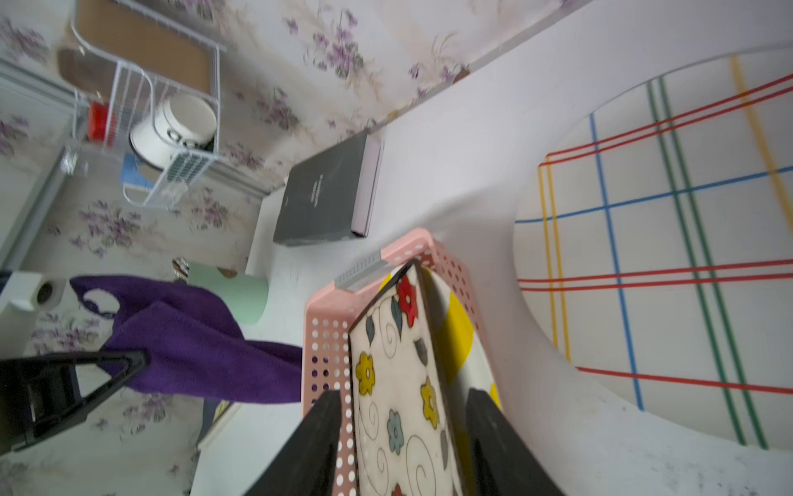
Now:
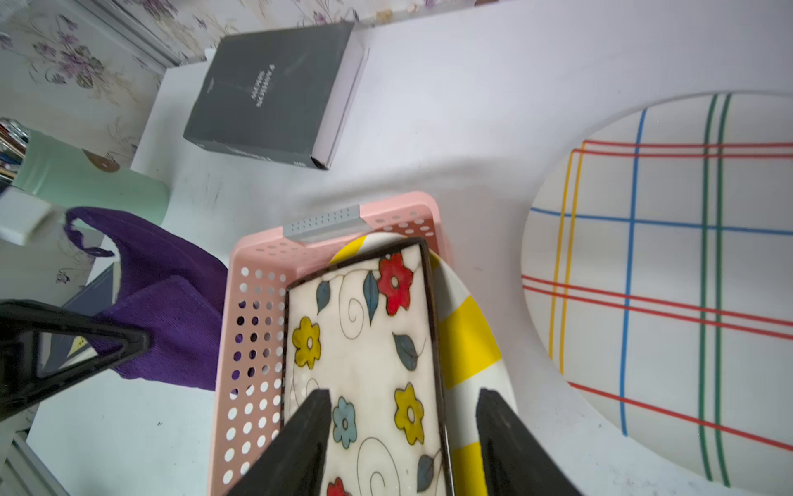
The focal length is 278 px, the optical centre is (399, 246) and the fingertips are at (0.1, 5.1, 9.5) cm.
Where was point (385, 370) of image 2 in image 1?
[413, 373]
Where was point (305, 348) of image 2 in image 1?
[364, 378]
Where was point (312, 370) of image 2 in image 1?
[371, 395]
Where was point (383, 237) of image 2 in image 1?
[398, 269]
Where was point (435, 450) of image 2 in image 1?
[445, 425]
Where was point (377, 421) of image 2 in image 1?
[414, 419]
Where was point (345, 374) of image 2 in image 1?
[390, 389]
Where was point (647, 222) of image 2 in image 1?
[620, 205]
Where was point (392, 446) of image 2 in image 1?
[425, 437]
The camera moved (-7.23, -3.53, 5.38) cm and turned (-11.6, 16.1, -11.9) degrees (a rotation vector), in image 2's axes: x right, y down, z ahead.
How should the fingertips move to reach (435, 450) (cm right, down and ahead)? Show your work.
In image 1: (445, 425)
Lens distortion: small
With the camera's turn undone = (445, 425) rotated by (11.6, -16.1, 11.9) degrees = (337, 352)
Shift in x = 337 - 435 = -98 px
Pixels from centre = 337 - 399 = -62 px
Depth = (focal length * move right - pixels from centre * move ahead) / shift = (278 * (-7.23) - (-62) * 5.38) / (-98) = (-2009.94 - (-333.56)) / (-98) = -1676.38 / (-98) = 17.1 cm
Right of the camera ≈ 2.2 cm
Down from the camera ≈ 11.7 cm
Offset = (right, down, depth) - fingertips = (2.2, 11.7, 17.1) - (0.1, 5.1, 9.5) = (2.1, 6.6, 7.6) cm
If I closed now, would that point be between the fingertips? no
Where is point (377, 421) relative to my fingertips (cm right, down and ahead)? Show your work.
In image 1: (414, 419)
Lens distortion: small
With the camera's turn undone = (414, 419) rotated by (11.6, -16.1, 11.9) degrees = (309, 346)
Shift in y = 346 - 421 = -75 px
Pixels from centre = 346 - 246 = 100 px
Depth = (focal length * move down - pixels from centre * move ahead) / shift = (278 * (-3.53) - 100 * 5.38) / (-75) = (-981.34 - 538) / (-75) = -1519.34 / (-75) = 20.3 cm
Right of the camera ≈ -1.6 cm
Down from the camera ≈ 11.9 cm
Offset = (right, down, depth) - fingertips = (-1.6, 11.9, 20.3) - (0.1, 5.1, 9.5) = (-1.7, 6.8, 10.8) cm
If I closed now, would that point be between the fingertips? no
